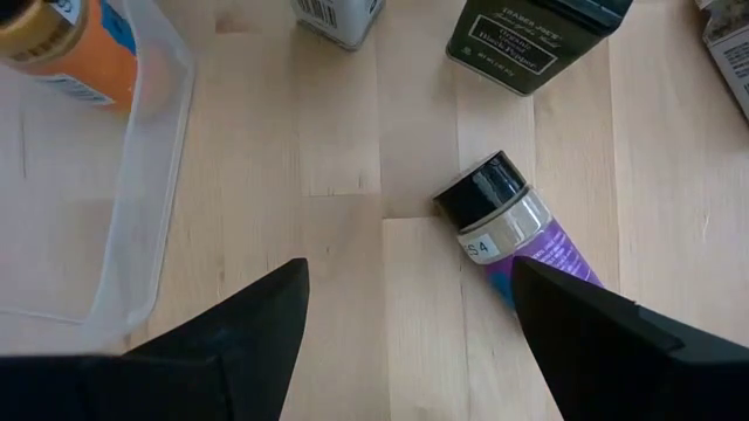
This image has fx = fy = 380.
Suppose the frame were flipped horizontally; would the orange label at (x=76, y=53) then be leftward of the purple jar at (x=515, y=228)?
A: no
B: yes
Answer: A
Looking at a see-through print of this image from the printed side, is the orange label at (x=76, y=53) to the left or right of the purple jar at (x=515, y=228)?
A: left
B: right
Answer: A
